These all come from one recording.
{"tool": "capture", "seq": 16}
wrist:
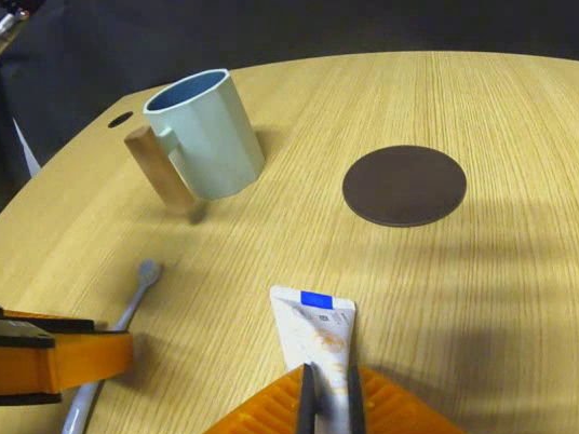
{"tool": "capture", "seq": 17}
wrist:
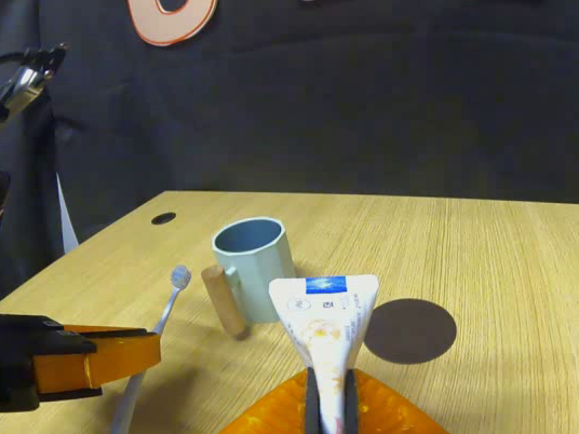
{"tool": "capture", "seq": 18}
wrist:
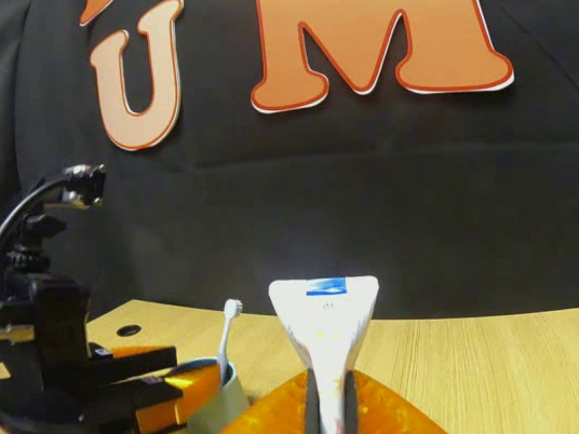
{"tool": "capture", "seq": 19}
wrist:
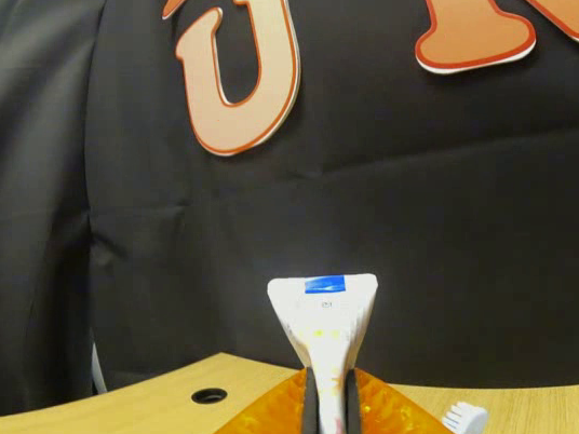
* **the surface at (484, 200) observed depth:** 272 millimeters
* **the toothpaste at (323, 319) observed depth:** 146 millimeters
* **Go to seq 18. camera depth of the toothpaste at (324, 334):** 139 millimeters
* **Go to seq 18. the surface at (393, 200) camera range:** 449 millimeters
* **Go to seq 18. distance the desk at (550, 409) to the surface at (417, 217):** 328 millimeters
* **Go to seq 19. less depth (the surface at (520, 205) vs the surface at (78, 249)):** the surface at (520, 205)
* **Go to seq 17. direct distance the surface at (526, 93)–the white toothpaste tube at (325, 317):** 442 millimeters
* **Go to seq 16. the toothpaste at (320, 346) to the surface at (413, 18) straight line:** 465 millimeters
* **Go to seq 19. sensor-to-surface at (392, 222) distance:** 339 millimeters
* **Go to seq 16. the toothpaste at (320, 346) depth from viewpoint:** 146 millimeters
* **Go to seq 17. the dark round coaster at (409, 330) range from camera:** 292 millimeters
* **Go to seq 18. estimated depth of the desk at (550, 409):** 220 millimeters
